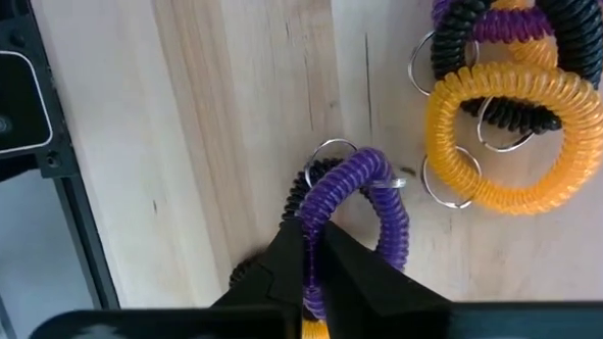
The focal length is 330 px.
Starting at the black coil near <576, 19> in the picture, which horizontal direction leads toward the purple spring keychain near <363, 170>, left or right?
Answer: left
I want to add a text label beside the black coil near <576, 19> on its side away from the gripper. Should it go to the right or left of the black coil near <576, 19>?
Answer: right
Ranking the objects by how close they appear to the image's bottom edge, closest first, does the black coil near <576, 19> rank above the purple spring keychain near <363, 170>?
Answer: no
